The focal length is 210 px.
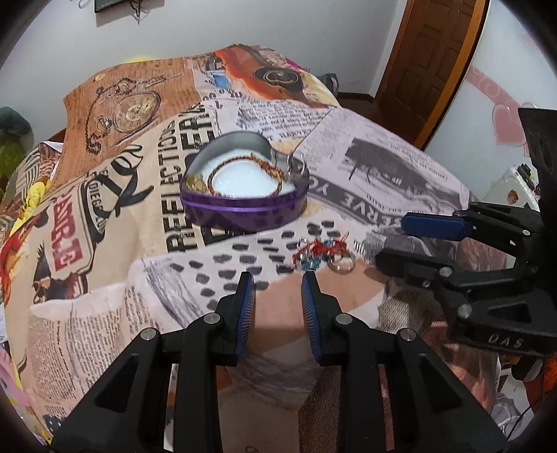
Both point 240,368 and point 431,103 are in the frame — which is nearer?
point 240,368

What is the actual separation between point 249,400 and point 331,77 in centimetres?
171.4

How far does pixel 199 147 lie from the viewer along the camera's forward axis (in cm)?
21.9

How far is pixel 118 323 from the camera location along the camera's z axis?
0.107 metres

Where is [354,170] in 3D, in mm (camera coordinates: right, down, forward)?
(80, -57, 214)

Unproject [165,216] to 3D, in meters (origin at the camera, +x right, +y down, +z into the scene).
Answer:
(-0.092, -0.007, 0.155)

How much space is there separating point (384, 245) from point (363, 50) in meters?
2.021

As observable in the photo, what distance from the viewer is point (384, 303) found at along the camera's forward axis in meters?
0.121

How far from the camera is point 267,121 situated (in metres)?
0.255

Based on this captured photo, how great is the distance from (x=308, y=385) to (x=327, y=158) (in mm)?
213

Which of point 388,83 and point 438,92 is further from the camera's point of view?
point 388,83

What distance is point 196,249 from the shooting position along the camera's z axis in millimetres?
145

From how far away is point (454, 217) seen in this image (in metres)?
0.116

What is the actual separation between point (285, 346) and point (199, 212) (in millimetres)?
106

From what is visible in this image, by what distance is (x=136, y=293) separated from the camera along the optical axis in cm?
11.2

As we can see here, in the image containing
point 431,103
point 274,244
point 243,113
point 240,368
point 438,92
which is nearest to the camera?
point 240,368

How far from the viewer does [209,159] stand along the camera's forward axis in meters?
0.178

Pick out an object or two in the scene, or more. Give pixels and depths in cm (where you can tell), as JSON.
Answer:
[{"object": "tin", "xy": [244, 188], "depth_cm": 16.0}, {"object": "bedspread", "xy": [383, 181], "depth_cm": 21.0}, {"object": "brown wooden door", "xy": [432, 59]}]
